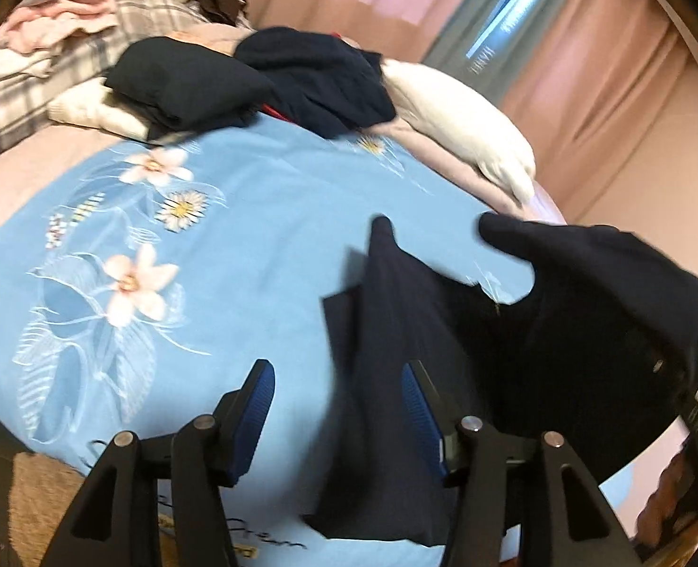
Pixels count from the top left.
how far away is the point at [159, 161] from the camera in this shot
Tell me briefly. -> Somewhere near 12.1 inches.
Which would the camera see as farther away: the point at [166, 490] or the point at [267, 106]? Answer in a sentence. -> The point at [267, 106] is farther.
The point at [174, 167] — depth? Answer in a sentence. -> The depth is 12.4 inches.
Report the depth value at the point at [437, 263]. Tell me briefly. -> Depth: 17.0 inches.
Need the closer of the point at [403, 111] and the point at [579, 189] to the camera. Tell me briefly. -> Looks like the point at [403, 111].
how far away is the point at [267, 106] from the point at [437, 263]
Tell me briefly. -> 17.9 inches
